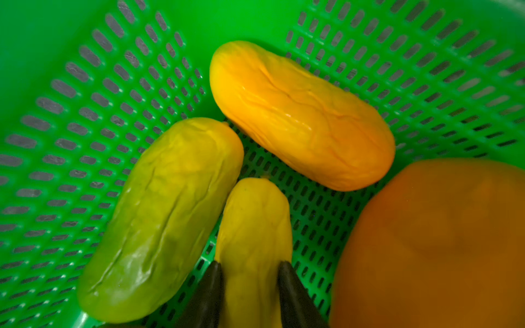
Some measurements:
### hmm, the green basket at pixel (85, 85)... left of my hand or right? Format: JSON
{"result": "left"}

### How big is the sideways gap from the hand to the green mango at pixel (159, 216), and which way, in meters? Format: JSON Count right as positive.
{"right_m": -0.043}

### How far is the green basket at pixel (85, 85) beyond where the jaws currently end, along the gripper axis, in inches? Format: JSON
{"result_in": 0.8}

